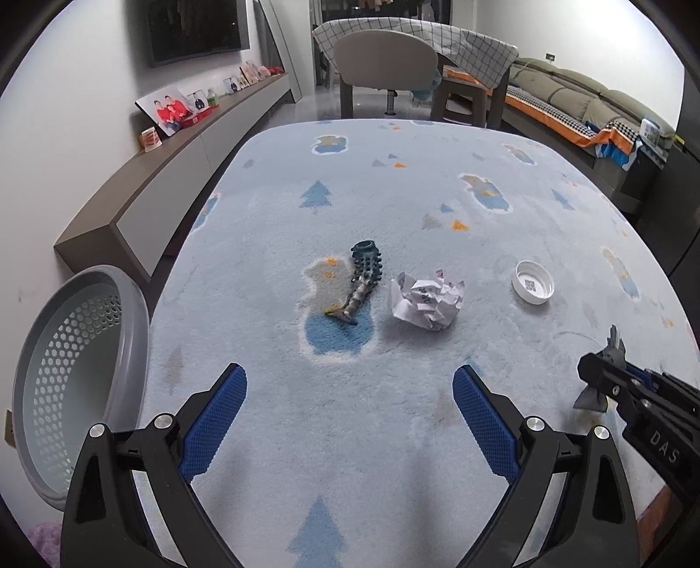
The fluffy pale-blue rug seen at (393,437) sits 13.2 centimetres from the camera.
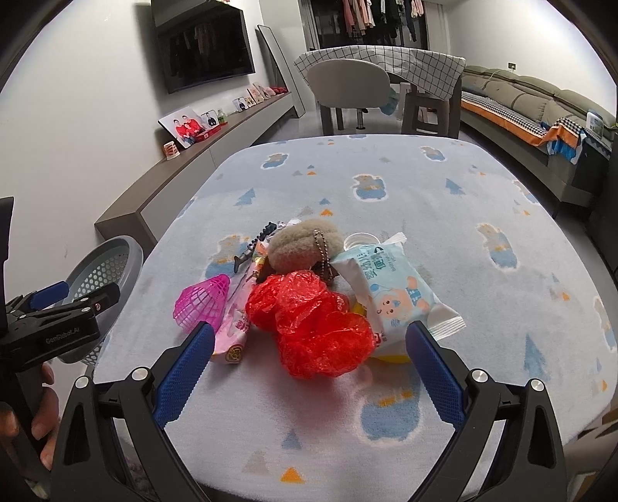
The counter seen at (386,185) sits 35.4 centimetres from the camera.
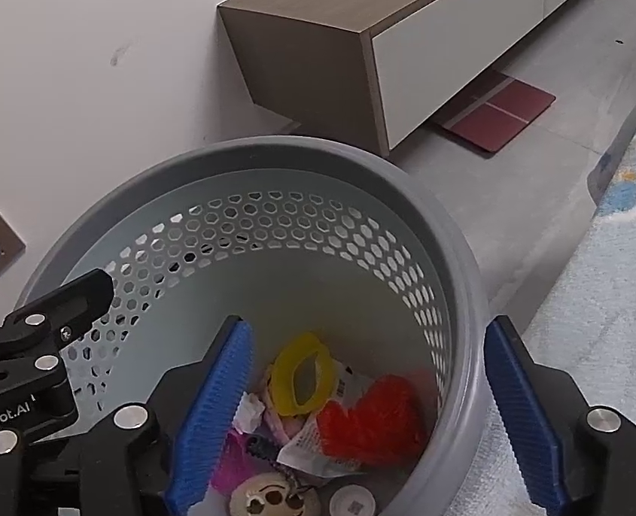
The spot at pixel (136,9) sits 58.1 centimetres from the camera.
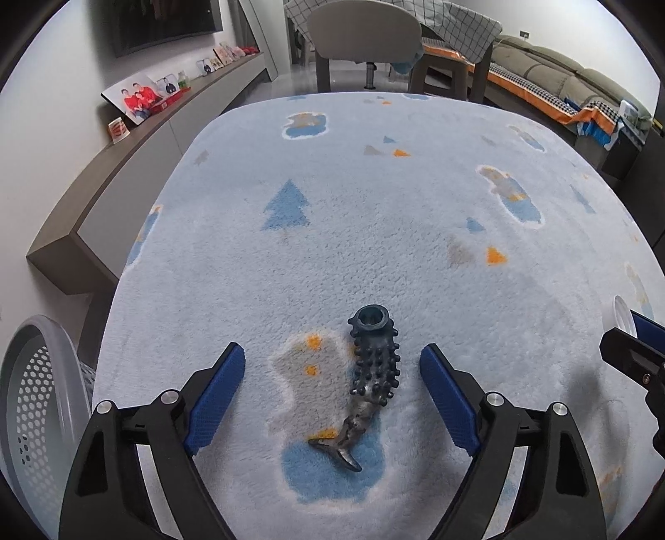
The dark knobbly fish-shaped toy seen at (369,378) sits 10.1 centimetres from the camera.
